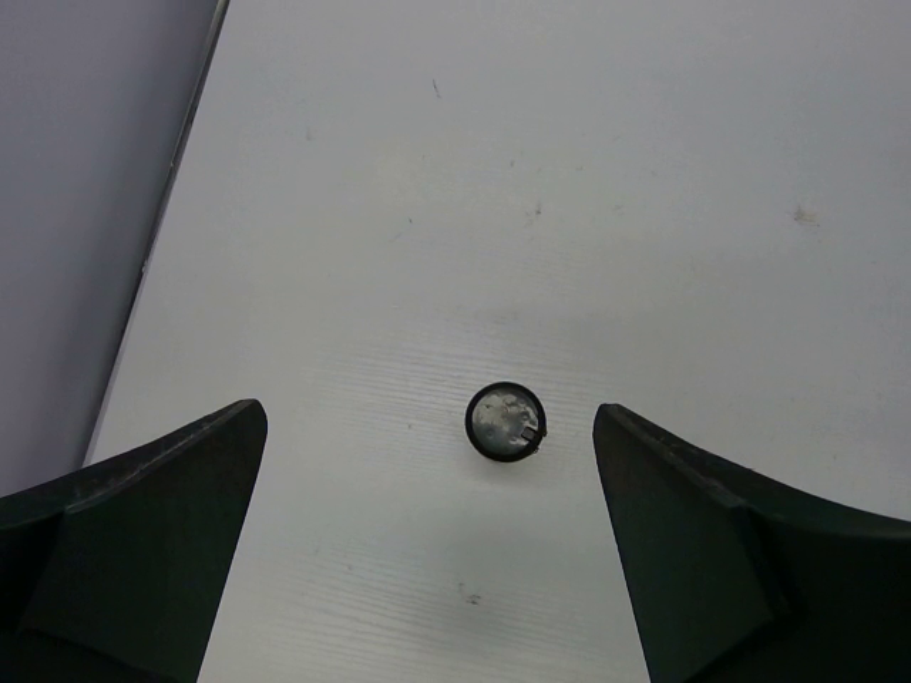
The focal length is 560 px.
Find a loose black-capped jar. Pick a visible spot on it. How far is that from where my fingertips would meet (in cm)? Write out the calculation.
Where the fingertips would meet: at (429, 414), depth ≈ 14.9 cm
Loose black-capped jar: at (506, 424), depth ≈ 27.6 cm
Ahead = object depth - fingertip depth = 27.6 - 14.9 = 12.7 cm
Right of the fingertips ≈ 3.3 cm
Down from the fingertips ≈ 2.0 cm
Total distance = sqrt(ahead^2 + right^2 + down^2) = sqrt(12.7^2 + 3.3^2 + 2.0^2) = 13.3 cm
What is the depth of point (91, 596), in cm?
7.8
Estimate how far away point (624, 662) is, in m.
0.343
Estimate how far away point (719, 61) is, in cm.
43.1
